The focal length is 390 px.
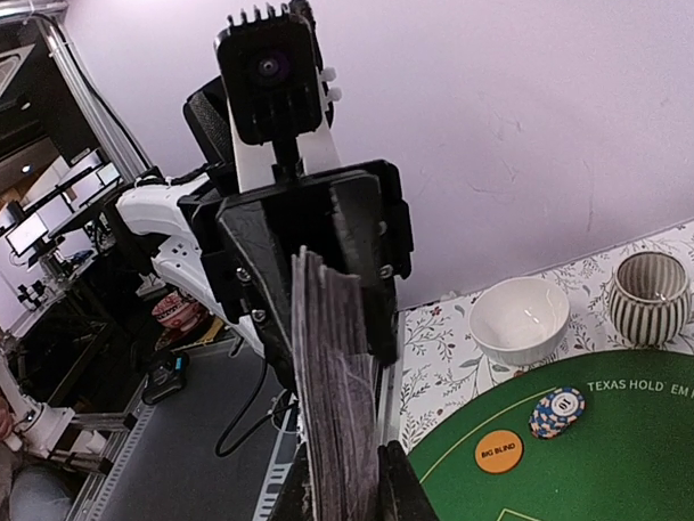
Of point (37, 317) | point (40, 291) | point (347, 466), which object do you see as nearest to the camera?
point (347, 466)

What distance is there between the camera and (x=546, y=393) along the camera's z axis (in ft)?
1.201

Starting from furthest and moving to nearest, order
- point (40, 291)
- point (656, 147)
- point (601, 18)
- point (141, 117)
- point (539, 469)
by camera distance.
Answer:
point (40, 291)
point (141, 117)
point (656, 147)
point (601, 18)
point (539, 469)

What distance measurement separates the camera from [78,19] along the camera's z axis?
17.83 inches

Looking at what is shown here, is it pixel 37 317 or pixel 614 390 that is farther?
pixel 37 317

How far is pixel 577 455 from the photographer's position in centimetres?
29.3

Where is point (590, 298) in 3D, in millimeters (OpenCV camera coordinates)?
(318, 49, 438)

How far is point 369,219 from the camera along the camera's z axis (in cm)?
14.4

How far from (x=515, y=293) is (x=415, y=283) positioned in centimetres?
22.2

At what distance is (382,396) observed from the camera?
0.479 meters

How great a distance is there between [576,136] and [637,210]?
17.5cm

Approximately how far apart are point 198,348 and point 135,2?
0.671 m

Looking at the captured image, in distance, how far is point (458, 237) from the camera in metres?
0.588

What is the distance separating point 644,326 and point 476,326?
192 mm

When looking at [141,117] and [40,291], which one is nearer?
[141,117]

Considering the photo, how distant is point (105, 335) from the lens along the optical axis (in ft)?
10.025

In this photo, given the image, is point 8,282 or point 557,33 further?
point 8,282

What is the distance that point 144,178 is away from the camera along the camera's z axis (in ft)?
1.459

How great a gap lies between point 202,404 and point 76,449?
36.9 centimetres

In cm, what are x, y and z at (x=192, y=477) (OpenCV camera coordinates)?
(-22.9, 32.0, 48.3)

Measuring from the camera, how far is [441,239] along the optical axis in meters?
0.596

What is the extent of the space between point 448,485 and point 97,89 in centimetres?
76.3

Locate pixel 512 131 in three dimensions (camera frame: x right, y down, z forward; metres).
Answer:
(0.228, -0.178, 0.485)
